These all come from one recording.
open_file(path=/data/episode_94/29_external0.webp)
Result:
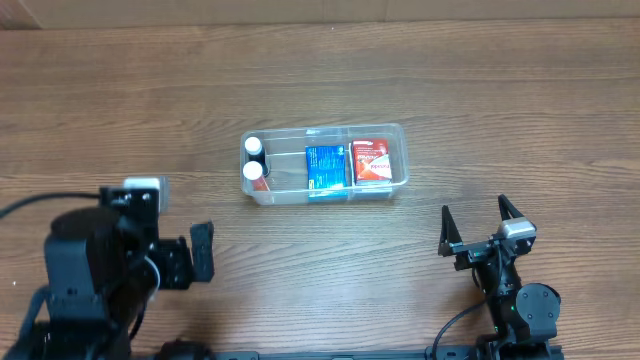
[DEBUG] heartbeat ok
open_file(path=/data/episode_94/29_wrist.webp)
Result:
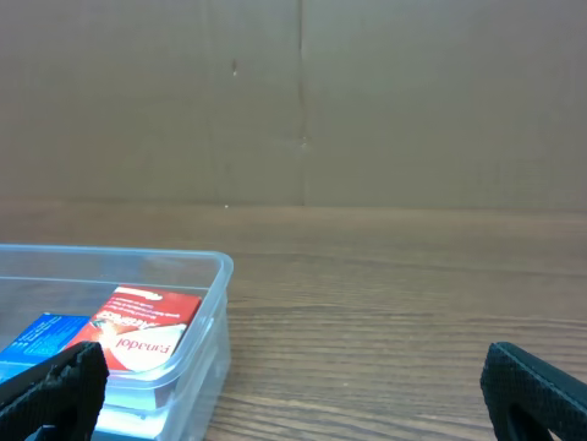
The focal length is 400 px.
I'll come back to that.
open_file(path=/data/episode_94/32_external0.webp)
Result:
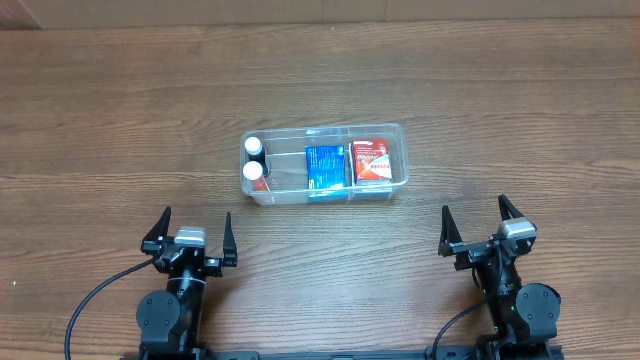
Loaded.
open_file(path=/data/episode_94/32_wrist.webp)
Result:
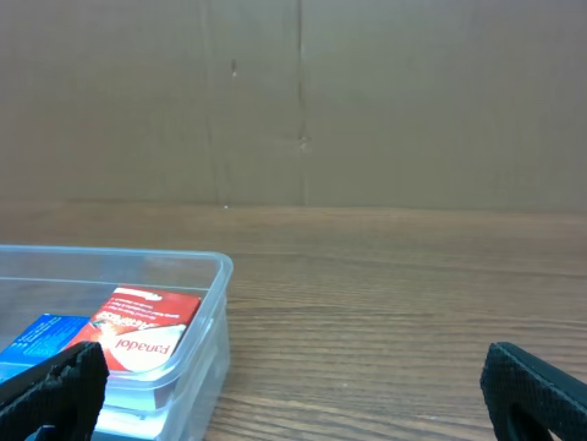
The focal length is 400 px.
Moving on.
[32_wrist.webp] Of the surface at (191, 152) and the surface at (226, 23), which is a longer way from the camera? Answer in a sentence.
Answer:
That's the surface at (191, 152).
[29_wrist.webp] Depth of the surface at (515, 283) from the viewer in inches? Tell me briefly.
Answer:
Depth: 16.9 inches.
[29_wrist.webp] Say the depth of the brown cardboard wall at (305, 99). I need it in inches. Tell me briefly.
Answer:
23.3 inches or so.
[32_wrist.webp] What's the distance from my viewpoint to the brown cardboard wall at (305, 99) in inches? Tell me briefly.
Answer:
Approximately 23.3 inches.
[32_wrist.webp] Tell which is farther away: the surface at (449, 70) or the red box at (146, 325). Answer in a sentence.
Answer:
The surface at (449, 70) is the more distant one.
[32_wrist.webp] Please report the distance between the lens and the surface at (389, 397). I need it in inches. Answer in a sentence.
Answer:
It's roughly 12.1 inches from the lens.
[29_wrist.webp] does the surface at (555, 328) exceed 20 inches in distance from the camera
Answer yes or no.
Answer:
No.
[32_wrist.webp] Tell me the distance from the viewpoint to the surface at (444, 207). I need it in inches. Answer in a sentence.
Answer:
I'd estimate 24.2 inches.
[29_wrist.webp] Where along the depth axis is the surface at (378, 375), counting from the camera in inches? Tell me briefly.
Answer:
Around 12.8 inches.
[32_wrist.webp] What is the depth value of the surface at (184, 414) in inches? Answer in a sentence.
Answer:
The depth is 10.3 inches.
